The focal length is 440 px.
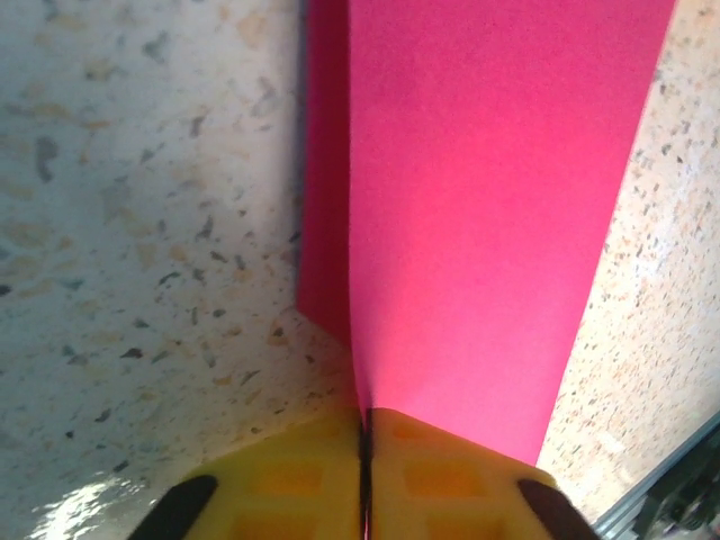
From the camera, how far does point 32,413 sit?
2.38 inches

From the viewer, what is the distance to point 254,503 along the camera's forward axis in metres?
0.057

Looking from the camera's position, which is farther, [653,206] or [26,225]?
[653,206]

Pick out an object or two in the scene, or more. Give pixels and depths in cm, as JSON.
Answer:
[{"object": "paper", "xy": [484, 224], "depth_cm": 9.6}]

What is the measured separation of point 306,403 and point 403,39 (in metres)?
0.069

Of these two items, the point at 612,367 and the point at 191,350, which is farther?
the point at 612,367

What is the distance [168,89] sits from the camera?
2.12 inches

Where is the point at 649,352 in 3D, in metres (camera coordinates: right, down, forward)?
(0.129, 0.037, 0.193)

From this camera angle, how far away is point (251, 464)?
0.219 feet

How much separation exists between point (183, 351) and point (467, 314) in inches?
2.53

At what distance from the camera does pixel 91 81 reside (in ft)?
0.163

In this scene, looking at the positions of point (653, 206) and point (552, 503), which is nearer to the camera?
point (552, 503)

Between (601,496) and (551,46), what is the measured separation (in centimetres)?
25.6

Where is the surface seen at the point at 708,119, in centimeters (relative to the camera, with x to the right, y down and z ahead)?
(10.8, -4.6, 13.5)

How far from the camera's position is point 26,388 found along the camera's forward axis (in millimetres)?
59

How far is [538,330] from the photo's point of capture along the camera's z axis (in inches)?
5.00

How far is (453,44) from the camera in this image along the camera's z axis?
7.4cm

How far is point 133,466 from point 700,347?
0.906 ft
